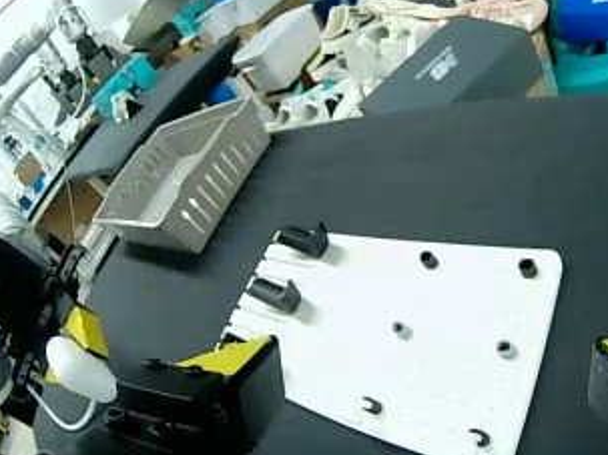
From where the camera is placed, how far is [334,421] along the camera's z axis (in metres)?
0.299

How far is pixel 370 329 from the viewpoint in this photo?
12.52 inches

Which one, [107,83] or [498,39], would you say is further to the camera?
[107,83]

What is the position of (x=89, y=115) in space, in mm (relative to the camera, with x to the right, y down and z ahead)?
(-1786, -809, 3019)

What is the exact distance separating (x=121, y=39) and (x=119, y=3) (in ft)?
1.969

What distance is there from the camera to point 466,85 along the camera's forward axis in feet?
2.189

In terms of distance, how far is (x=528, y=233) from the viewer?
11.23 inches

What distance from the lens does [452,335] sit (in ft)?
0.888

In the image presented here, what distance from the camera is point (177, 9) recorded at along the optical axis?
13.488 feet

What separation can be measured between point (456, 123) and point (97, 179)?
7.369 feet

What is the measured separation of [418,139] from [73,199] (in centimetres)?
330.1

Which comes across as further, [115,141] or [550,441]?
[115,141]

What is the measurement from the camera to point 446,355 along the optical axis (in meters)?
0.265

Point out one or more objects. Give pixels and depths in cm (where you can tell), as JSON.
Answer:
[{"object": "held case", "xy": [81, 369]}, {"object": "board", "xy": [430, 357], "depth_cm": 27.2}]

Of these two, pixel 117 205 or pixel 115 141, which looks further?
pixel 115 141

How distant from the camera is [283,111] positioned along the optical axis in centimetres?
108.2

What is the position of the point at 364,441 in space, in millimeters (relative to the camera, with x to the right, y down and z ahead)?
(33, 153, 274)
